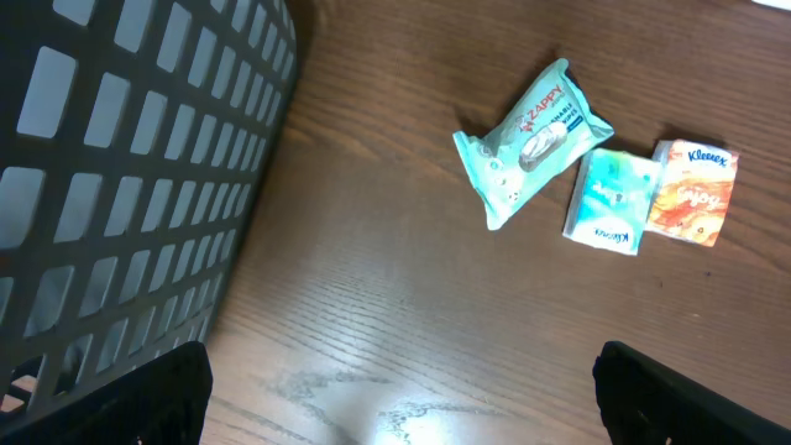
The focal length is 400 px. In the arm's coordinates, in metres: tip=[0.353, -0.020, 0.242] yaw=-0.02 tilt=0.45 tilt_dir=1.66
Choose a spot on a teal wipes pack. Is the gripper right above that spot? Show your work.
Teal wipes pack: at (550, 130)
Spot straight below the gripper: (412, 260)
Error right in the picture ≈ 0.101 m
Error up in the picture ≈ 0.103 m
Picture right, in the arm's axes = (cos(yaw), sin(yaw)) = (cos(-0.02), sin(-0.02)) = (1.000, -0.020)
Picture up, in the arm's axes = (-sin(yaw), cos(yaw)) = (0.020, 1.000)
Move = error right * picture right + error up * picture up = 0.101 * (1.000, -0.020) + 0.103 * (0.020, 1.000) = (0.103, 0.101) m
Target = tip + move = (0.353, -0.020) + (0.103, 0.101) = (0.456, 0.081) m
Length of the move = sqrt(0.103^2 + 0.101^2) = 0.144 m
Lined up (within 0.02 m)? 0.144 >= 0.02, so no
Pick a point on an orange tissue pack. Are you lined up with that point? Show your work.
Orange tissue pack: at (696, 184)
Spot straight below the gripper: (412, 260)
Error right in the picture ≈ 0.212 m
Error up in the picture ≈ 0.064 m
Picture right, in the arm's axes = (cos(yaw), sin(yaw)) = (cos(-0.02), sin(-0.02)) = (1.000, -0.020)
Picture up, in the arm's axes = (-sin(yaw), cos(yaw)) = (0.020, 1.000)
Move = error right * picture right + error up * picture up = 0.212 * (1.000, -0.020) + 0.064 * (0.020, 1.000) = (0.213, 0.060) m
Target = tip + move = (0.353, -0.020) + (0.213, 0.060) = (0.566, 0.040) m
Length of the move = sqrt(0.213^2 + 0.060^2) = 0.221 m
Lined up (within 0.02 m)? 0.221 >= 0.02, so no
